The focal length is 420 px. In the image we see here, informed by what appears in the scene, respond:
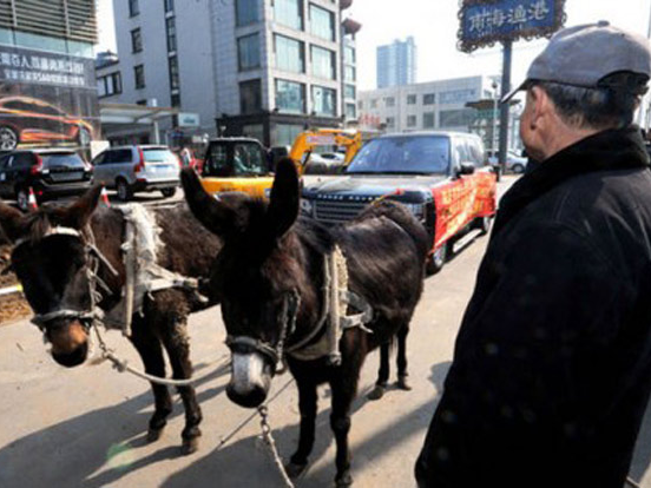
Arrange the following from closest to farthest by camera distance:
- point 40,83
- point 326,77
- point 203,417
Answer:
point 203,417 < point 40,83 < point 326,77

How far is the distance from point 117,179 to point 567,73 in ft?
53.2

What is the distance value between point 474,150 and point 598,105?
26.4 feet

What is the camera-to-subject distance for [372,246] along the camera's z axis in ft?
9.52

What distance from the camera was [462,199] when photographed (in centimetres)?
731

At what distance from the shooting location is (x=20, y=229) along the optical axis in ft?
7.54

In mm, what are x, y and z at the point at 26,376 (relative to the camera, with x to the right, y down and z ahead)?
(-2847, 1263, 3909)

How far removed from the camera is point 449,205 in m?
6.51

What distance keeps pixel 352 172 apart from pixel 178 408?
487 cm

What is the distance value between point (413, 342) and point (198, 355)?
7.56ft

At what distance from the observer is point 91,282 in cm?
237

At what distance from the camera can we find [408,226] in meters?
3.51

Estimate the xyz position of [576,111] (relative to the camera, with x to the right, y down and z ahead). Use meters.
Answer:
(0.68, -0.36, 1.17)

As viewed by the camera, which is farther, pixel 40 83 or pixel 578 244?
pixel 40 83

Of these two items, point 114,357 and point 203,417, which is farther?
point 203,417

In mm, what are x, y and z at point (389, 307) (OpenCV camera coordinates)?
(419, 413, 2779)

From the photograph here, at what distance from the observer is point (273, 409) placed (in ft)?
11.3

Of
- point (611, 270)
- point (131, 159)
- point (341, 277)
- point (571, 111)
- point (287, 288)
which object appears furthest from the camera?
point (131, 159)

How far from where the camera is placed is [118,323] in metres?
2.74

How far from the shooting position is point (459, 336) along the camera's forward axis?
3.98 ft

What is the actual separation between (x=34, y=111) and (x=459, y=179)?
22.5 meters

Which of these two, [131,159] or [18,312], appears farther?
[131,159]

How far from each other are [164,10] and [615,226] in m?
50.0
